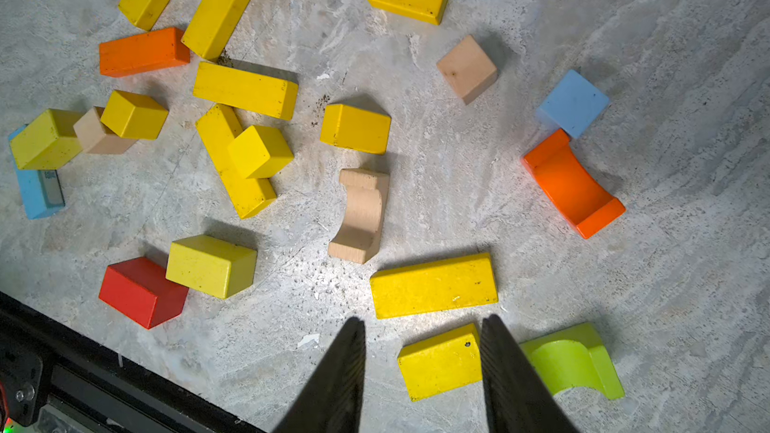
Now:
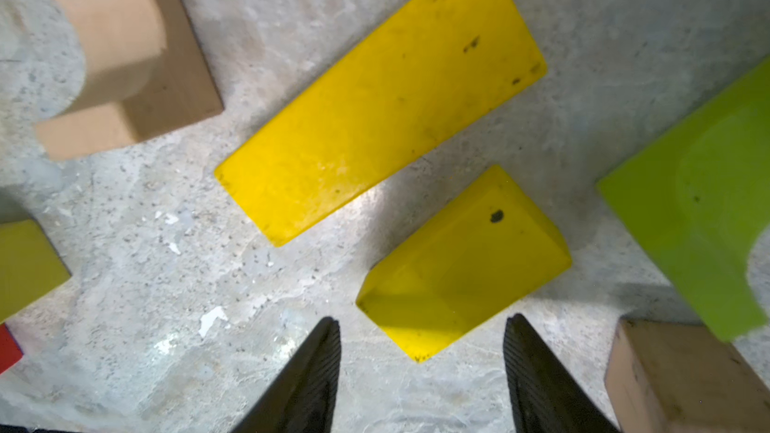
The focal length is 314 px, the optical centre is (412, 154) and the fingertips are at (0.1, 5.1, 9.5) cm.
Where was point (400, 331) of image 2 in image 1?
[410, 380]
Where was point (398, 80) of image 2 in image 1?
[451, 281]
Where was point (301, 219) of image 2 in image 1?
[394, 312]
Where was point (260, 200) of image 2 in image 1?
[382, 297]
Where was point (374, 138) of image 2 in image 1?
[435, 296]
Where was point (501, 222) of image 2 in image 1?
[469, 347]
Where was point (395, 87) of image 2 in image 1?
[449, 283]
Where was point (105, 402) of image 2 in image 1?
[205, 364]
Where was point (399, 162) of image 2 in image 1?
[441, 308]
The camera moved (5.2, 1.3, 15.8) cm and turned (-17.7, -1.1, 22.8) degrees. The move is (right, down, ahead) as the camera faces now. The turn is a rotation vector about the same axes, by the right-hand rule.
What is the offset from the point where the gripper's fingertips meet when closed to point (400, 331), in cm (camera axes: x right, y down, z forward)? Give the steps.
Same point in image 1: (410, 380)
Lens distortion: small, but non-square pixels can throw off triangulation
Estimated depth: about 10.0 cm
Right of the camera: about -0.4 cm
Down from the camera: about 5.2 cm
Offset = (right, down, depth) - fingertips = (-0.4, 5.2, 10.0) - (0.1, 5.1, 9.5) = (-0.5, 0.1, 0.5) cm
Between the fingers? yes
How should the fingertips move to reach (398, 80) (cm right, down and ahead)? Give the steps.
Same point in image 1: (451, 281)
Lens distortion: small
With the camera's turn undone = (451, 281) rotated by (17.7, 1.1, -22.8) degrees = (479, 156)
Shift in x = 479 - 398 = 81 px
Pixels from centre = 479 - 412 = 67 px
Depth = (focal length * move right - pixels from centre * move ahead) / shift = (314 * 5.2 - 67 * 15.8) / 81 = (1632.8 - 1058.6) / 81 = 574.2 / 81 = 7.1 cm
Right of the camera: about -0.3 cm
Down from the camera: about -1.5 cm
Offset = (right, down, depth) - fingertips = (-0.3, -1.5, 7.1) - (0.1, 5.1, 9.5) = (-0.4, -6.6, -2.4) cm
Between the fingers? no
